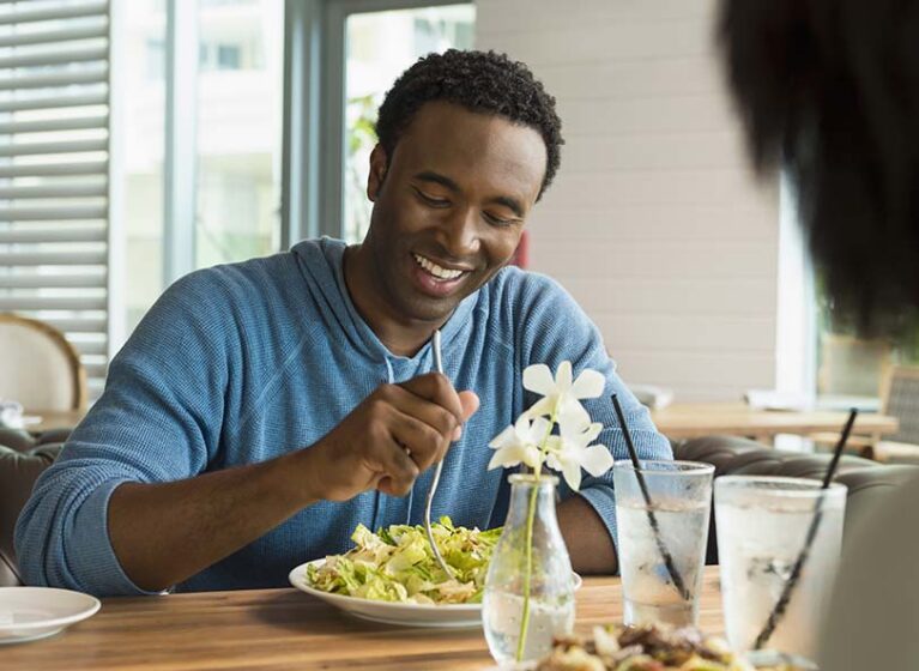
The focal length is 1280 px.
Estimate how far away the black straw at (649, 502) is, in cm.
114.7
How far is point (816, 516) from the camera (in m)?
0.98
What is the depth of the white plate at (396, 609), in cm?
121.3
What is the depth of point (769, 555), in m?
0.99
